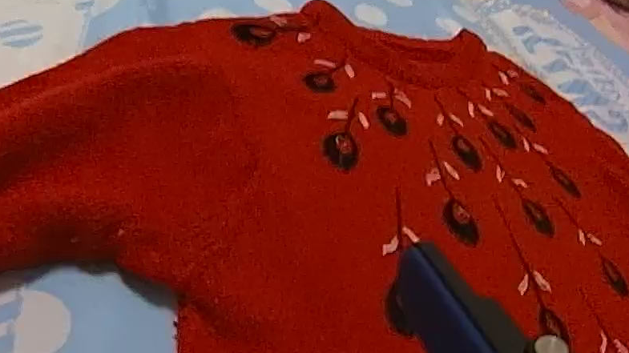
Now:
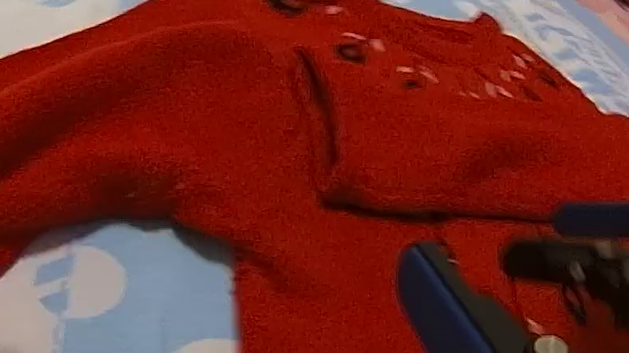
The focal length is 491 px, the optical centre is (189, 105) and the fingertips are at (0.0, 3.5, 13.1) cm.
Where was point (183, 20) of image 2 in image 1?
[144, 56]
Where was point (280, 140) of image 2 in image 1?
[234, 178]
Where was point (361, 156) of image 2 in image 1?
[323, 188]
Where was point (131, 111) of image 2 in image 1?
[79, 154]
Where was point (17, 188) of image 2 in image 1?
out of view
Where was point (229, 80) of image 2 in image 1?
[185, 117]
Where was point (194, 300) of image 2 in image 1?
[136, 344]
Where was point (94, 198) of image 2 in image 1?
[38, 244]
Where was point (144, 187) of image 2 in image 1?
[87, 233]
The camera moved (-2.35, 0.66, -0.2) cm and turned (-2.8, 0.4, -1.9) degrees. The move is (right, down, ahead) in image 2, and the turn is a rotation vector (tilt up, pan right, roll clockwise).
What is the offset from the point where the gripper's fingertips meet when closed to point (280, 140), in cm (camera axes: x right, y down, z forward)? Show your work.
Same point in image 1: (234, 178)
Lens distortion: small
Without the rotation = (234, 178) rotated by (2.8, -0.4, 1.9) degrees = (228, 155)
Shift in x = 228 - 280 = -52 px
Pixels from centre = 228 - 189 = 39 px
Depth = (focal length · move right - pixels from centre · move ahead) / shift = (491 · (-2.35) - 39 · (-0.2)) / (-52) = (-1153.85 - (-7.8)) / (-52) = -1146.05 / (-52) = 22.0 cm
Right of the camera = (x - centre x) · depth / focal length = (280 - 189) · 22.0 / 491 = 4.1 cm
Down from the camera = (y - centre y) · depth / focal length = (140 - 105) · 22.0 / 491 = 1.6 cm
From the fingertips = (right, down, depth) - fingertips = (4.1, 1.6, 22.0) - (0.0, 3.5, 13.1) = (4.1, -1.9, 8.9) cm
Between the fingers? no
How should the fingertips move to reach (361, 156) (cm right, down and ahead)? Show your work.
Same point in image 1: (323, 188)
Lens distortion: too large to triangulate
Estimated depth ≈ 22.3 cm
Right of the camera ≈ 8.2 cm
Down from the camera ≈ 2.4 cm
From the fingertips = (right, down, depth) - fingertips = (8.2, 2.4, 22.3) - (0.0, 3.5, 13.1) = (8.2, -1.1, 9.2) cm
Between the fingers? no
